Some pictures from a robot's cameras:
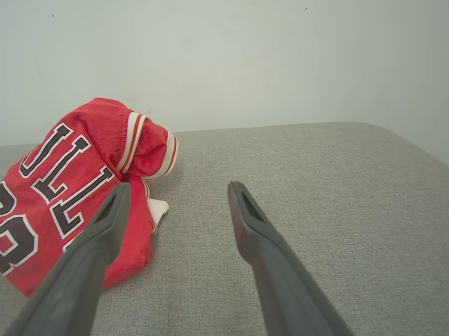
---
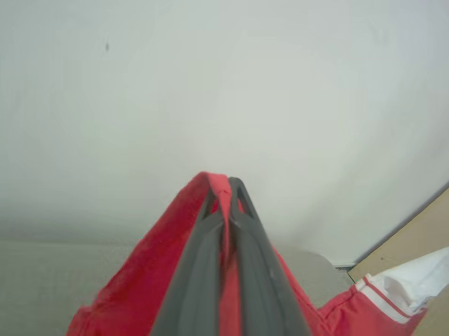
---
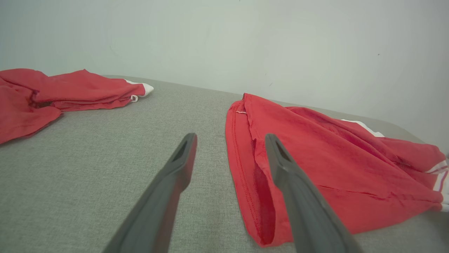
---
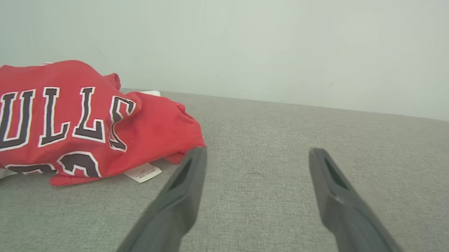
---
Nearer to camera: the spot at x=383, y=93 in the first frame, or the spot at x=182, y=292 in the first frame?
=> the spot at x=182, y=292 in the first frame
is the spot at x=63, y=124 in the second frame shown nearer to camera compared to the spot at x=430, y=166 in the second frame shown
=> yes
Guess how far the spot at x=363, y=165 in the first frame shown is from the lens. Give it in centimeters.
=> 36.8 cm
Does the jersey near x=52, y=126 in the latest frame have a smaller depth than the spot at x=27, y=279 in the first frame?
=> no
